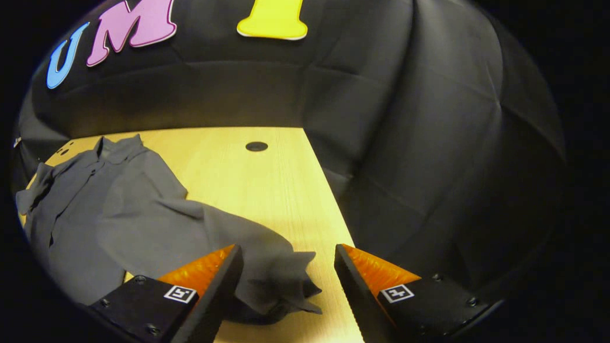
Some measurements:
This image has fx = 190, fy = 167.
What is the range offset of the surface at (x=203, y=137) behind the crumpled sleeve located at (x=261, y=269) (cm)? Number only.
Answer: 26.1
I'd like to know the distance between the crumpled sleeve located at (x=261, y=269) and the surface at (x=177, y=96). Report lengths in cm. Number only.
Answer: 51.2
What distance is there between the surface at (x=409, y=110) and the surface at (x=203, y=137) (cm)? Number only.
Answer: 52.6
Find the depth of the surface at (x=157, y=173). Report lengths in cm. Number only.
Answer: 27.3
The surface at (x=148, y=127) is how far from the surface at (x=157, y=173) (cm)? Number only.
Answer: 31.7
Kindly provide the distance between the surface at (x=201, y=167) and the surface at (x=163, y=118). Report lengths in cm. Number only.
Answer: 30.6
